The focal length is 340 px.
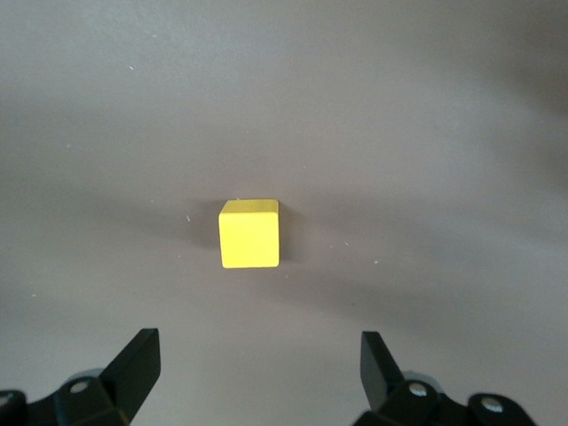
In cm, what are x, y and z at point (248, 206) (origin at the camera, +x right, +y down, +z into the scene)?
(-3.3, -0.7, 30.9)

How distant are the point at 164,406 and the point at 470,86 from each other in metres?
0.47

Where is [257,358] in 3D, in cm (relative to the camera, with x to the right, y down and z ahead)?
(-3.2, 16.2, 38.2)

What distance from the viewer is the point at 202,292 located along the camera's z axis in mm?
360

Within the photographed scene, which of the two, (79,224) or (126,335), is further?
(126,335)

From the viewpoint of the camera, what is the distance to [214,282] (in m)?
0.36

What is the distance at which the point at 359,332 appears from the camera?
37.1 cm

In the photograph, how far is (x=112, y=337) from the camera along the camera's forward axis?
377 mm

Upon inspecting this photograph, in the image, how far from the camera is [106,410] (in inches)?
3.59

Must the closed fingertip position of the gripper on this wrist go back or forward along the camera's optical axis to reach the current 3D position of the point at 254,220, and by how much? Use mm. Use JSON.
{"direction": "forward", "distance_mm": 123}

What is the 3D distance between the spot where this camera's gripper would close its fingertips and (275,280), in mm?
192

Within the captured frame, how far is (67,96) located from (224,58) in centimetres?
14.7

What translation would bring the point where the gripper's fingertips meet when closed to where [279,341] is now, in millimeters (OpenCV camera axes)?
(3, 79, 212)

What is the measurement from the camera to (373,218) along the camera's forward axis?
13.19 inches

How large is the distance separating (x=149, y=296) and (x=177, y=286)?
3.4 centimetres

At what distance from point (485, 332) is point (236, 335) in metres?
0.27

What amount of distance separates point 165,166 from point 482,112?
0.964ft

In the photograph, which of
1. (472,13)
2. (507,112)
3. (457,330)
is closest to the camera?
(472,13)

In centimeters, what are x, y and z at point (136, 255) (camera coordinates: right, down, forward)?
(-15.3, 4.2, 34.9)

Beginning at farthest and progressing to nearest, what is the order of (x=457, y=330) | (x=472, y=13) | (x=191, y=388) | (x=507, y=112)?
(x=191, y=388) → (x=457, y=330) → (x=507, y=112) → (x=472, y=13)

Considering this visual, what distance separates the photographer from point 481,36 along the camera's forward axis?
11.34 inches

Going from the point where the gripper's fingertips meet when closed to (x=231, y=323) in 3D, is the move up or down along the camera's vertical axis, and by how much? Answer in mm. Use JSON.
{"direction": "down", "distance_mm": 58}

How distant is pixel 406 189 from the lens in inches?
12.84

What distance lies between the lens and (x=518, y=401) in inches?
15.55

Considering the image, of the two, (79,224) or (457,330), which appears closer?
(79,224)

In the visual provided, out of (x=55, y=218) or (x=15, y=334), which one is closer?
(x=55, y=218)

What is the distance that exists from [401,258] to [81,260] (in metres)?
0.33
